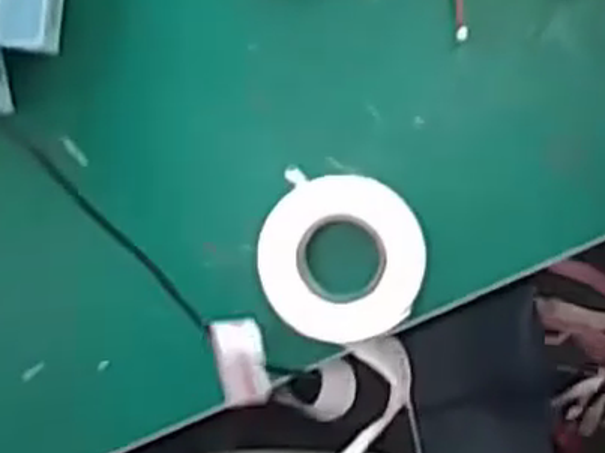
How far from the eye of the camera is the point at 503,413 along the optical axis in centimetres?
62.7

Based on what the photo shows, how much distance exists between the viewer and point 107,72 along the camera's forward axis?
0.53 meters

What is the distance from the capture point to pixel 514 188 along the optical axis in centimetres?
51.4

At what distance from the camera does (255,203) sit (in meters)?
0.54

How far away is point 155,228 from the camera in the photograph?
53.4cm

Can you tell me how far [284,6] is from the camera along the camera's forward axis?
0.52 metres

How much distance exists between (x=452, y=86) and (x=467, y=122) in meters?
0.02

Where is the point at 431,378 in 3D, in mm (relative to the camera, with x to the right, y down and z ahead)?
(77, 89, 616)

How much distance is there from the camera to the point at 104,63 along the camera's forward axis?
1.751ft

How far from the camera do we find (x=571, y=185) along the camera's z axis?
0.51 m

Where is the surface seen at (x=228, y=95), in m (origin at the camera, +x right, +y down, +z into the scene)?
(-0.037, -0.067, 0.533)

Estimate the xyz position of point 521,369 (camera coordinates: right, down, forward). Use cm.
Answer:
(13.5, 8.7, 63.8)

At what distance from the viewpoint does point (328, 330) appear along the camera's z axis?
0.51 m

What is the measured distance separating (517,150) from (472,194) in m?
0.03

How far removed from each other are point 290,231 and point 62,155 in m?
0.12
